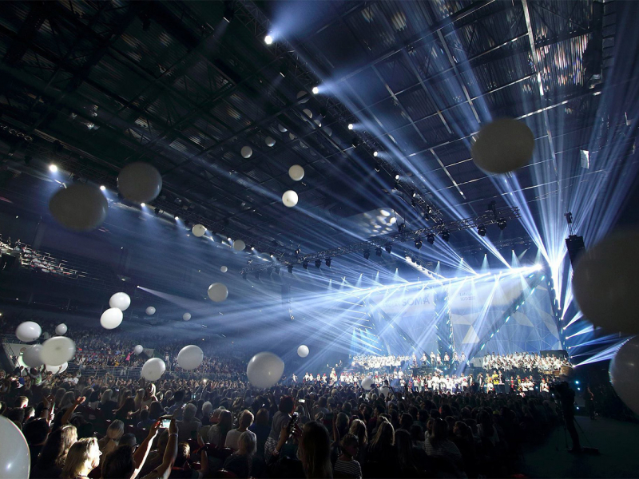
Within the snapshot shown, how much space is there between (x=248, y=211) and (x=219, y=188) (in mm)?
1646

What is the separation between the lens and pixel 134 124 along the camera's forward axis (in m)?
8.74

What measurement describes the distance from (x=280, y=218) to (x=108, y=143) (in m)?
6.63

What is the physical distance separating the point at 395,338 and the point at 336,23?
2062 cm

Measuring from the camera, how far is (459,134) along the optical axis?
29.5 feet

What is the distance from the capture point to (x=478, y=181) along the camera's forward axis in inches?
441

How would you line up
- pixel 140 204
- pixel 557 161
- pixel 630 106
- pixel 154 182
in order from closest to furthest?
pixel 154 182 < pixel 630 106 < pixel 557 161 < pixel 140 204

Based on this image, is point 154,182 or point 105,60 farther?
point 105,60

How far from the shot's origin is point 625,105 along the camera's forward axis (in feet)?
23.1

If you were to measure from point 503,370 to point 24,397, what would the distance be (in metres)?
17.0

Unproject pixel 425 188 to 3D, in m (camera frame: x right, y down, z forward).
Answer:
(3.89, -1.86, 11.52)

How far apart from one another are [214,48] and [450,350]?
764 inches

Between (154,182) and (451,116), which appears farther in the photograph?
(451,116)

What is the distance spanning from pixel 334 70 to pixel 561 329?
16.4 metres

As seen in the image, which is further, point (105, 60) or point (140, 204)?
point (140, 204)

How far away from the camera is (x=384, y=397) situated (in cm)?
879

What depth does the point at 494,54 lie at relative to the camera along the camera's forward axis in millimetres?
6773

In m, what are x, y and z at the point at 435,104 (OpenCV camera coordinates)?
(2.99, -3.49, 8.08)

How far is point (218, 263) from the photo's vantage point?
2033 centimetres

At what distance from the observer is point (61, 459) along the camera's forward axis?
104 inches

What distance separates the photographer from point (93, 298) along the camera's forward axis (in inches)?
671

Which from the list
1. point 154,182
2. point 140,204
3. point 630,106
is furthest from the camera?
point 140,204

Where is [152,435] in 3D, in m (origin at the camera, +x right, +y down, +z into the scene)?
(-1.26, 1.48, 2.37)
